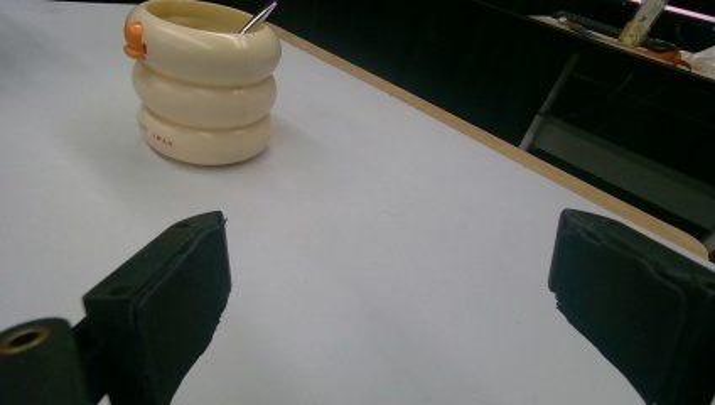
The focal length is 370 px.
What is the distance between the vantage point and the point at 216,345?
17.7cm

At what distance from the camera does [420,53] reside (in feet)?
5.695

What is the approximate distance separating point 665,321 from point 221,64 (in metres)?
0.249

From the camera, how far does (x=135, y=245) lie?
0.690 feet

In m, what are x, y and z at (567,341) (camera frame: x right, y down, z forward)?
(0.133, 0.088, 0.231)

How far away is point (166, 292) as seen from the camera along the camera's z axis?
0.210 ft

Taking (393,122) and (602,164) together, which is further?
(602,164)

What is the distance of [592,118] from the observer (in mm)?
1574

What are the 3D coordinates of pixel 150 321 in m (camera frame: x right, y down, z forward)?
(-0.034, 0.020, 0.060)

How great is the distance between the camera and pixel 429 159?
0.385m

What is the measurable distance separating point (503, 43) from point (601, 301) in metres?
1.745

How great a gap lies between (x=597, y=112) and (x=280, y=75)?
1.575 meters

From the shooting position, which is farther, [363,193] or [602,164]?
[602,164]

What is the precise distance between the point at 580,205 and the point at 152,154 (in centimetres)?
40.9

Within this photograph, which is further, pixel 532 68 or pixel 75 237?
pixel 532 68

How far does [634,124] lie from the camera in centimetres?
150.7

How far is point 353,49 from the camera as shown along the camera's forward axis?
6.165 ft

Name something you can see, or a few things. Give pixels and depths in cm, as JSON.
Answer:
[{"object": "cup", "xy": [203, 80], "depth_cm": 24.0}]
